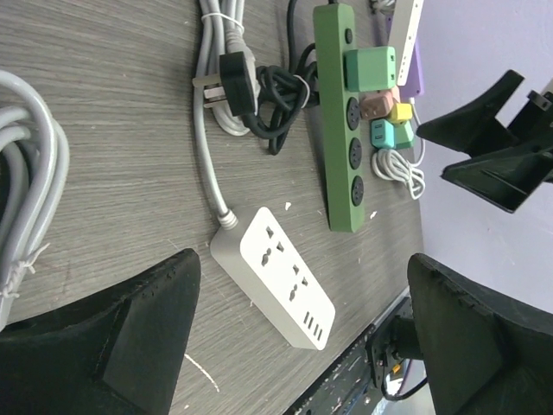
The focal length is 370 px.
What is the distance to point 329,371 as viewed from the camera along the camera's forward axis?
1.412ft

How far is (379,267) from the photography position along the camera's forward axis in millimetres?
577

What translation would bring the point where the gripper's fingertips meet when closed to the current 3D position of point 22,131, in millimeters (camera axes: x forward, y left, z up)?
(27, 124, 53)

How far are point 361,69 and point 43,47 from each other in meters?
0.268

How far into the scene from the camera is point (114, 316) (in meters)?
0.085

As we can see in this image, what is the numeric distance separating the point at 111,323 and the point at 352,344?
1.479ft

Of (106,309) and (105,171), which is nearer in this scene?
(106,309)

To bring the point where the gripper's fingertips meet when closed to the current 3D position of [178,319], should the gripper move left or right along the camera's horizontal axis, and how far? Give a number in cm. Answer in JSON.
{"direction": "left", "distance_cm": 4.2}

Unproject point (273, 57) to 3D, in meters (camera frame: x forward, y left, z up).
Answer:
(0.378, 0.002, 0.151)

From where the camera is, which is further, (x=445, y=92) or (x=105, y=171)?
(x=445, y=92)

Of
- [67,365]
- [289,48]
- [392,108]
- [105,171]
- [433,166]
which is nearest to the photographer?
[67,365]

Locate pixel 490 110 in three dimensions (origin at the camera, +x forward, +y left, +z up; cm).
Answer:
(38.7, -23.3, 10.6)

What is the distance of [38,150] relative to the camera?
0.187 m

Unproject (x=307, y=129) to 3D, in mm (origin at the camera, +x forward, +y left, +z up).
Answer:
(424, -36, 89)

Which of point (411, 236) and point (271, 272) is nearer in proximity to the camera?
point (271, 272)

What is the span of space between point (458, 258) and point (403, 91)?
0.392m

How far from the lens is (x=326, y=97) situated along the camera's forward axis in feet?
1.293

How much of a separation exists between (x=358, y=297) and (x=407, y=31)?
43.5 centimetres

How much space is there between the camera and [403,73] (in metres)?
0.639

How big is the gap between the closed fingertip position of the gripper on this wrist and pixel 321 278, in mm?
287

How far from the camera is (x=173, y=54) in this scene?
10.85 inches

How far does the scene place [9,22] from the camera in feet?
0.638

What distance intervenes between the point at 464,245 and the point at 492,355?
0.809 metres

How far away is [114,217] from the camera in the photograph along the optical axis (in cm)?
23.1

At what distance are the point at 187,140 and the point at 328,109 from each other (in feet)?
0.582

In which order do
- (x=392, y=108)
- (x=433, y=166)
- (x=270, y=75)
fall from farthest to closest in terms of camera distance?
1. (x=433, y=166)
2. (x=392, y=108)
3. (x=270, y=75)

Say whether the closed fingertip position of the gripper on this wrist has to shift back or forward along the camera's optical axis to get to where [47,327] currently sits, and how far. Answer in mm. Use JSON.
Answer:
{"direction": "back", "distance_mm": 76}
